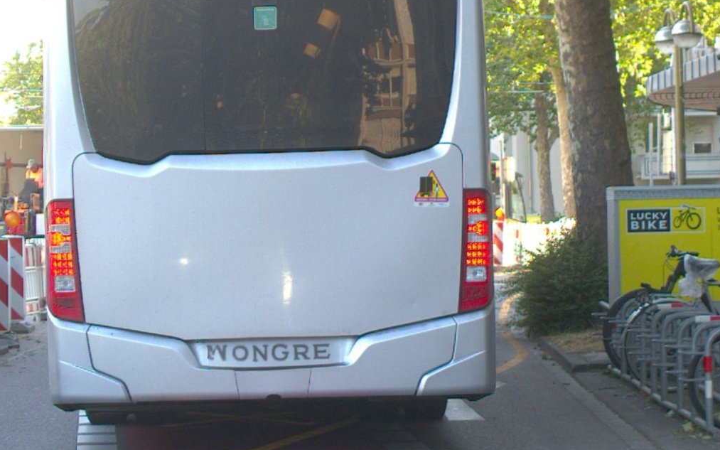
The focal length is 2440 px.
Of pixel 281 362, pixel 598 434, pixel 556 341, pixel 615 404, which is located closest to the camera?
pixel 281 362

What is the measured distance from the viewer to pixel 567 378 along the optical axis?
20.8 metres

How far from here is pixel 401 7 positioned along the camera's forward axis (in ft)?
43.1

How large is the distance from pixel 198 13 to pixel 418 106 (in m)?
1.28

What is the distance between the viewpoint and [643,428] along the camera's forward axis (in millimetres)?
16345

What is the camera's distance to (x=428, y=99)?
43.0 feet

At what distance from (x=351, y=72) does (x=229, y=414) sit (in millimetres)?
2097

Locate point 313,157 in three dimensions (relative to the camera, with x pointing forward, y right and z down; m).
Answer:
(13.06, -0.25, -0.36)

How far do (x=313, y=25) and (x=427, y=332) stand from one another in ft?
5.74

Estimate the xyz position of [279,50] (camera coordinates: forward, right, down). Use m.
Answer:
(13.06, -0.43, -0.93)

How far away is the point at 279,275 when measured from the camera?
13.1m

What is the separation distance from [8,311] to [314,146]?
1226 cm

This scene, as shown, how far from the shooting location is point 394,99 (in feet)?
43.0

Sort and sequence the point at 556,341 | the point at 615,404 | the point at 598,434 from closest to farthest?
the point at 598,434
the point at 615,404
the point at 556,341

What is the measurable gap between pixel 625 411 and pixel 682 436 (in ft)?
6.74

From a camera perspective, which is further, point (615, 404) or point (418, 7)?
point (615, 404)

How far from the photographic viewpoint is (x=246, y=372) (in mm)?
13074

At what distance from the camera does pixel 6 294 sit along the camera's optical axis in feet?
80.6

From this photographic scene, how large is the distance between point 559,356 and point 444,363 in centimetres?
1097

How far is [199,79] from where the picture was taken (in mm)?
13032

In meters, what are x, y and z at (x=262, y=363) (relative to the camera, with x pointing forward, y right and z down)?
(13.06, -0.52, 0.74)

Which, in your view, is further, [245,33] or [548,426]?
[548,426]

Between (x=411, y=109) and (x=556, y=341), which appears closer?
(x=411, y=109)
